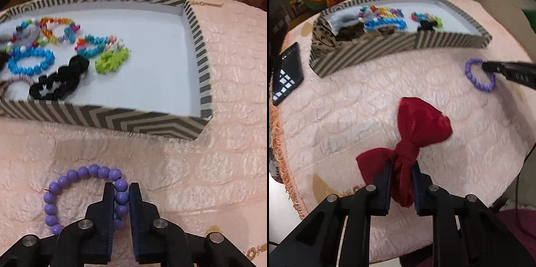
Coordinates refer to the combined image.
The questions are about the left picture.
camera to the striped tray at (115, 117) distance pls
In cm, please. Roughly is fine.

13 cm

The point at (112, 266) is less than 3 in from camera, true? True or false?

false

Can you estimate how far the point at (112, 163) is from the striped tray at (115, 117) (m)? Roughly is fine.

0.04 m

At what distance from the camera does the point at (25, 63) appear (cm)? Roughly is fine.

19 cm

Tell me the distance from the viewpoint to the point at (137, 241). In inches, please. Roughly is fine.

3 in

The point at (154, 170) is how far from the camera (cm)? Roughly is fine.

14 cm

